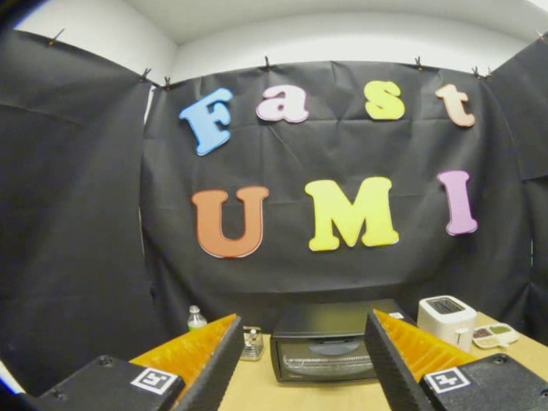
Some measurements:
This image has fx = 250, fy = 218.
**What's the z-distance of the black toaster oven at (324, 343) from the camera? Use m. Digits only.**
0.453

**Camera-wise, the white pop-up toaster at (447, 320) or point (232, 272), which is closer?**
white pop-up toaster at (447, 320)

**Along the viewing direction, how far away is point (330, 93)? Use m. Digits only.**
1.024

**How far off is point (167, 125) from whoever took this picture? Use m. Digits only.**
1.052

**Estimate depth: point (383, 236). Use m. Digits only.**
0.874

